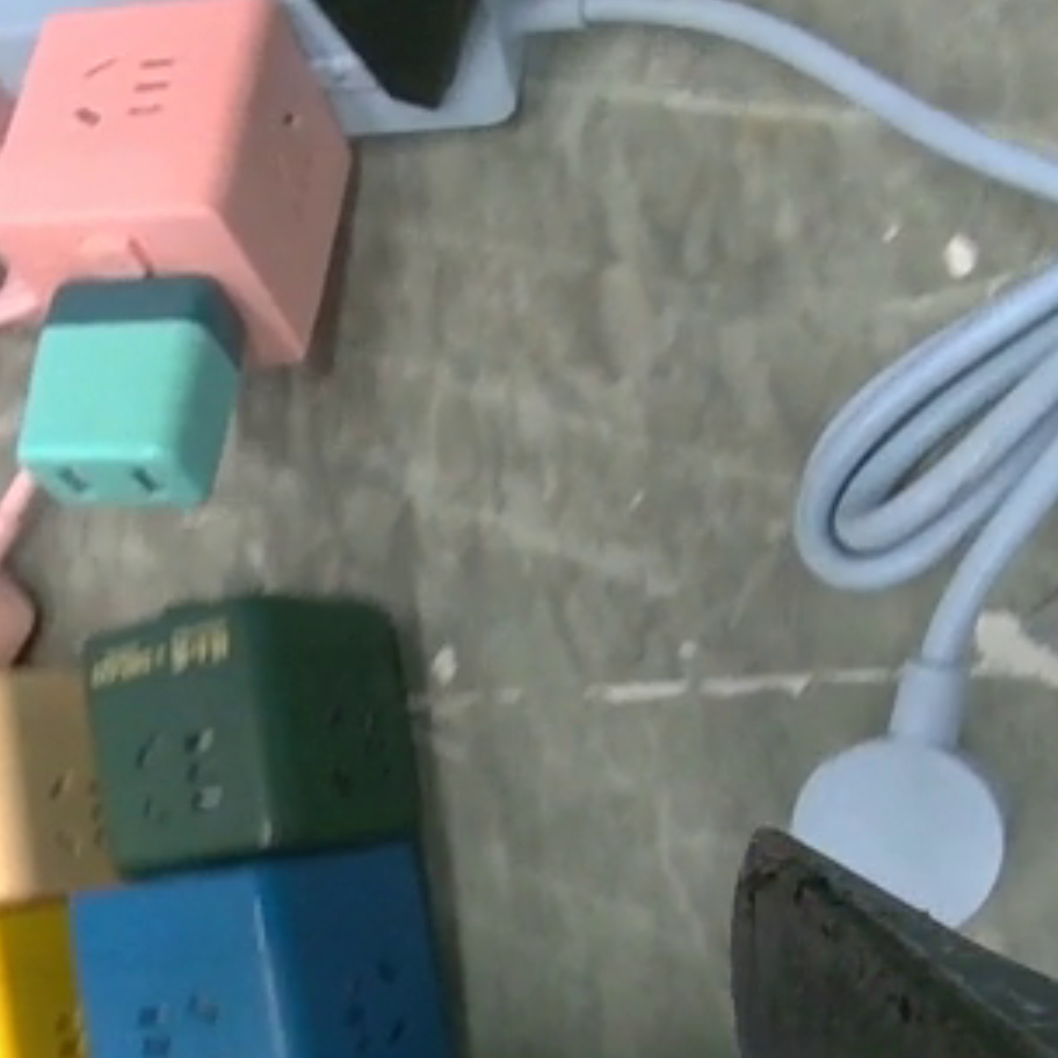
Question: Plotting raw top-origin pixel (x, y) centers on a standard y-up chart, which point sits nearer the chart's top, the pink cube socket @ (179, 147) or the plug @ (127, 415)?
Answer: The plug

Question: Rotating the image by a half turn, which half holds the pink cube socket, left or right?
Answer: Right

